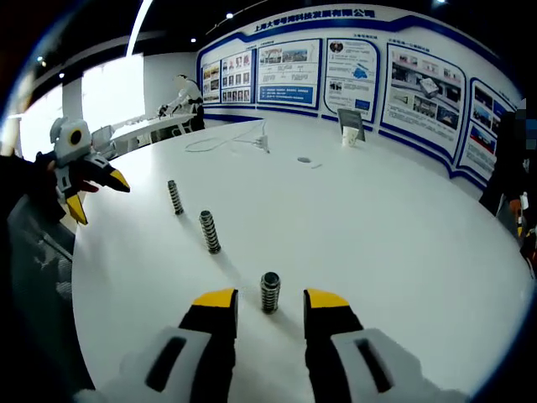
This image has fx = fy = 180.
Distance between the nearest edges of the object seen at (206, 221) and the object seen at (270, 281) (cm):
8.9
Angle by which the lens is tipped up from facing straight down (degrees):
56
